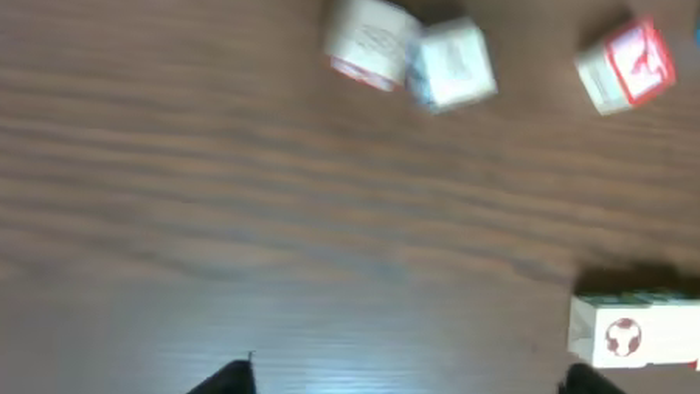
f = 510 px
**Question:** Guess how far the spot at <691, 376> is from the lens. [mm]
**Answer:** Depth: 273 mm.

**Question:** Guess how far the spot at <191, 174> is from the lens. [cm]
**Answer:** That's 25.5 cm.

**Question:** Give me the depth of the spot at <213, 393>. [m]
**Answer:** I'd estimate 0.080 m.

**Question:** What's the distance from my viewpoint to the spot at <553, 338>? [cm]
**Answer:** Depth: 26.8 cm.

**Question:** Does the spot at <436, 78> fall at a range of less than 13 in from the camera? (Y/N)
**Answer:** Y

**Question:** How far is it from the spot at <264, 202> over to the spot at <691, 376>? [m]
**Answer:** Around 0.265 m.

